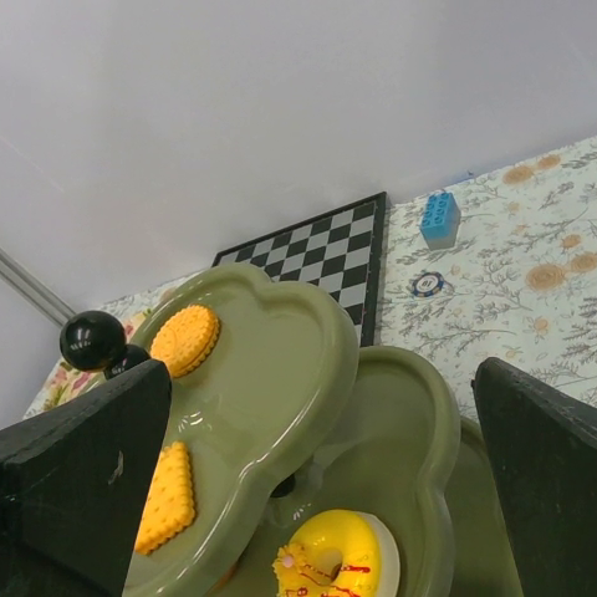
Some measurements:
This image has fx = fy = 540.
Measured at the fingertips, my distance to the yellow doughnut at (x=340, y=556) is 7.0 in.
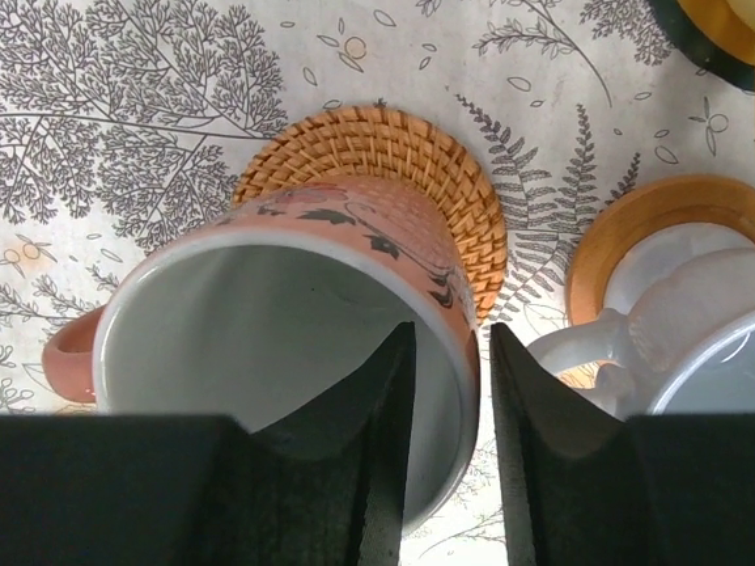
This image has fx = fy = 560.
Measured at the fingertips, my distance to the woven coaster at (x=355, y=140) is 3.5 in.
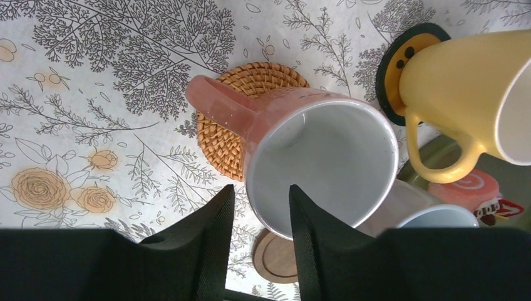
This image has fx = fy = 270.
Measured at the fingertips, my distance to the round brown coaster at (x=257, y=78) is 4.0 in.
